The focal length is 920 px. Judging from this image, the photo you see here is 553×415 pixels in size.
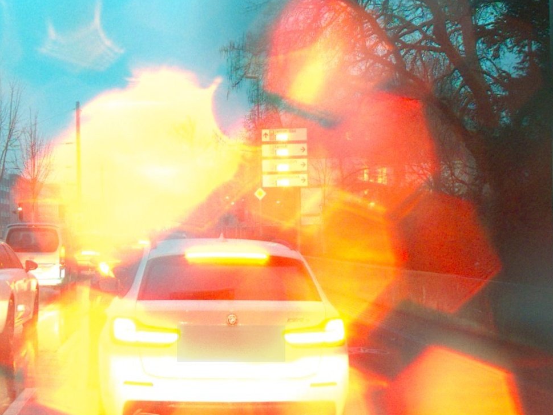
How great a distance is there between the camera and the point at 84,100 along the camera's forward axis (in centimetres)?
5999

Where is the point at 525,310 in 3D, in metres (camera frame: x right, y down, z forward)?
(3.19, 1.26, 12.23)

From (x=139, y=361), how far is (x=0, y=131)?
96.4ft

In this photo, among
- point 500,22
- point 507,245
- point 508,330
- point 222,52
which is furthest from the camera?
point 222,52

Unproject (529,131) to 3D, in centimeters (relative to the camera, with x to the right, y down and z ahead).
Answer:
(411, -119, 1562)

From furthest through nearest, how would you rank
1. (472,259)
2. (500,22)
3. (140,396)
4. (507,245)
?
(472,259) > (507,245) > (500,22) > (140,396)

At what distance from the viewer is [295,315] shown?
619 cm

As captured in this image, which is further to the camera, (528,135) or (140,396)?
(528,135)

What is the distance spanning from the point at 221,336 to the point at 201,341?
0.49 ft

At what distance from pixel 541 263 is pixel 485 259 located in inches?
108

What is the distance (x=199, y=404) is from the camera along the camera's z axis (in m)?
5.99

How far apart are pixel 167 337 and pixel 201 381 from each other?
353mm

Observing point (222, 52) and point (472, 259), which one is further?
point (222, 52)

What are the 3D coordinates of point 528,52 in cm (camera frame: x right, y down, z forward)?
(418, -246, 1602)

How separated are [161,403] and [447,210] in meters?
14.3

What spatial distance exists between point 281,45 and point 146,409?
24640mm

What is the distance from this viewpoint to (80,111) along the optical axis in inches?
2381

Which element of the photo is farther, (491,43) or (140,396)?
(491,43)

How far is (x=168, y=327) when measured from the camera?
6.08 metres

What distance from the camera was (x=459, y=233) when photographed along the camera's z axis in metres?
19.4

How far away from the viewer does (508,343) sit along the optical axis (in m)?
12.8

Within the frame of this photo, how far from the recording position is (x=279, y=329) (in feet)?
20.2

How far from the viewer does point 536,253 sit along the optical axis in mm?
15589
